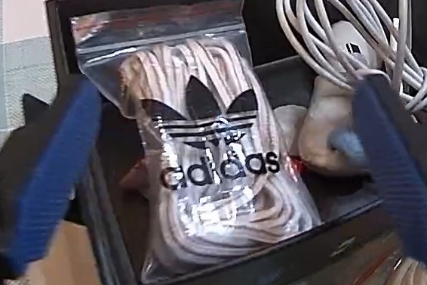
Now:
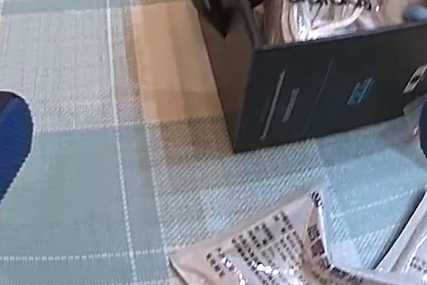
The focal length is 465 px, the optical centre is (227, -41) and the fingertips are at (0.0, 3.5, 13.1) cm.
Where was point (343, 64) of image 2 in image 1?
[235, 274]
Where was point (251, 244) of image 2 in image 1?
out of view
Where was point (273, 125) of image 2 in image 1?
out of view
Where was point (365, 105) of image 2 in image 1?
[282, 278]
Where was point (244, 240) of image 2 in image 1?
out of view
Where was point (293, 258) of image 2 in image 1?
out of view
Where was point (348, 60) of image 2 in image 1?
[240, 272]
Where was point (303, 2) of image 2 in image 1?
[185, 186]
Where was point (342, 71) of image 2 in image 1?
[237, 276]
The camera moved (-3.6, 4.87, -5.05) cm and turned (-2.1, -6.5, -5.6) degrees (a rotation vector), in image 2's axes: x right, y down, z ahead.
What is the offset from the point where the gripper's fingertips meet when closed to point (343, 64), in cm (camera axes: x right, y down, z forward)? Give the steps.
Match in image 1: (235, 274)
Lens distortion: too large to triangulate
Depth ≈ 16.4 cm
Right of the camera ≈ 4.3 cm
Down from the camera ≈ 3.8 cm
From the fingertips = (right, down, depth) − fingertips = (4.3, 3.8, 16.4) − (0.0, 3.5, 13.1) = (4.3, 0.3, 3.3) cm
Between the fingers? no
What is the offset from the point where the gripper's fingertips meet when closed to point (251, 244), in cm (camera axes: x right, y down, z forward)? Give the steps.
Match in image 1: out of view, so can't triangulate
Depth ≈ 15.5 cm
Right of the camera ≈ 0.9 cm
Down from the camera ≈ 11.0 cm
From the fingertips = (right, down, depth) − fingertips = (0.9, 11.0, 15.5) − (0.0, 3.5, 13.1) = (0.9, 7.5, 2.4) cm
Between the fingers? no
